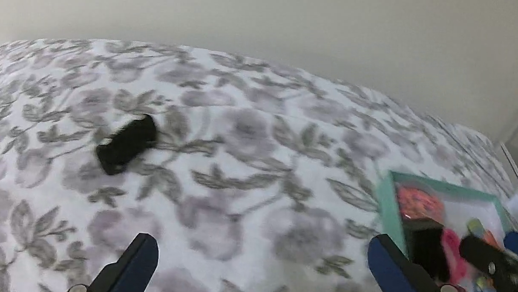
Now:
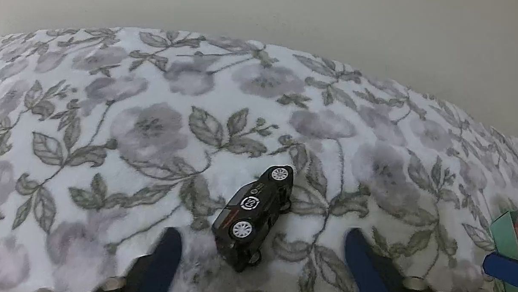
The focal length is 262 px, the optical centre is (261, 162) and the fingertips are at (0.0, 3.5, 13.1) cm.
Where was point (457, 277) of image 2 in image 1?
[303, 220]
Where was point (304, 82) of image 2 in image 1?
[208, 72]
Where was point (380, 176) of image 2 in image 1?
[240, 132]
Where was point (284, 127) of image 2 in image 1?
[176, 100]
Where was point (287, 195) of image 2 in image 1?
[155, 138]
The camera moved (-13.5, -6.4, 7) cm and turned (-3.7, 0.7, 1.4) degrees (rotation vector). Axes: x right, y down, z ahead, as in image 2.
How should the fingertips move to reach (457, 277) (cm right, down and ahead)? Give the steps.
Same point in image 1: (303, 220)
Lens distortion: too large to triangulate
Depth ~ 16.3 cm
Right of the camera ~ 17.0 cm
Down from the camera ~ 9.9 cm
Offset = (right, down, depth) - fingertips = (17.0, 9.9, 16.3) - (0.0, 3.5, 13.1) = (17.0, 6.4, 3.2) cm
Would closing now pinch that exact spot? no
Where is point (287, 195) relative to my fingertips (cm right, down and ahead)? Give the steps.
Same point in image 1: (155, 138)
Lens distortion: too large to triangulate
Depth ~ 17.5 cm
Right of the camera = (x - centre x) * depth / focal length = (287 - 261) * 17.5 / 262 = 1.7 cm
Down from the camera = (y - centre y) * depth / focal length = (195 - 162) * 17.5 / 262 = 2.2 cm
Offset = (right, down, depth) - fingertips = (1.7, 2.2, 17.5) - (0.0, 3.5, 13.1) = (1.7, -1.3, 4.4) cm
Would closing now pinch that exact spot? no
